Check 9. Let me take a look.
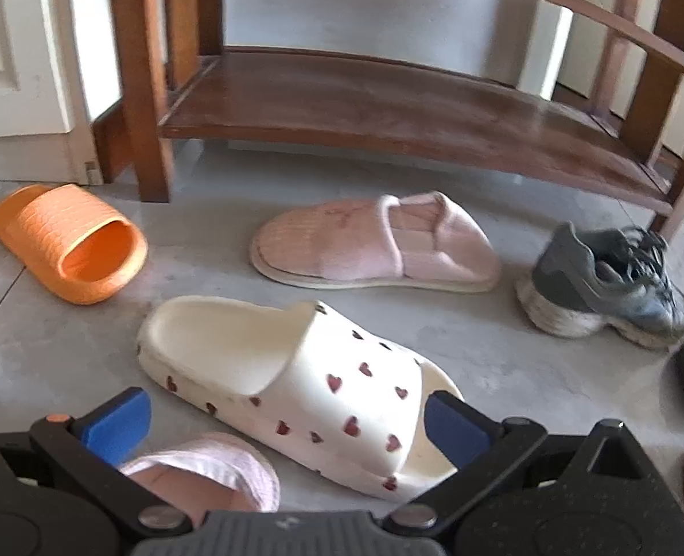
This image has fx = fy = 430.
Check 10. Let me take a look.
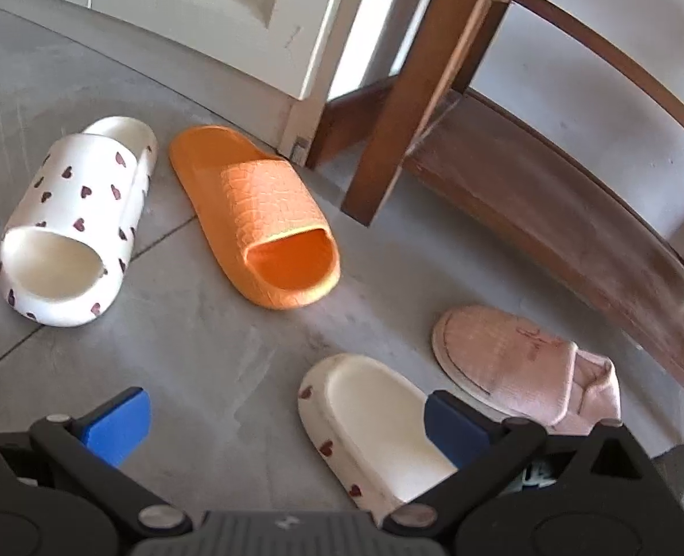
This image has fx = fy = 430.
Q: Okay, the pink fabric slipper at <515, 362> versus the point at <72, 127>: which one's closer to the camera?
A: pink fabric slipper at <515, 362>
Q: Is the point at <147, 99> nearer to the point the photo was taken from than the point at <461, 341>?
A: No
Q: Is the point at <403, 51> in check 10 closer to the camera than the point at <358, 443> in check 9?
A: No
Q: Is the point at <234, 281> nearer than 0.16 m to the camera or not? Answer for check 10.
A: No
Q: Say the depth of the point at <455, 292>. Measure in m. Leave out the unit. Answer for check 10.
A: 0.436
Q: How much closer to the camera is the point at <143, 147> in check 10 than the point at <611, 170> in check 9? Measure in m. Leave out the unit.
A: 0.087
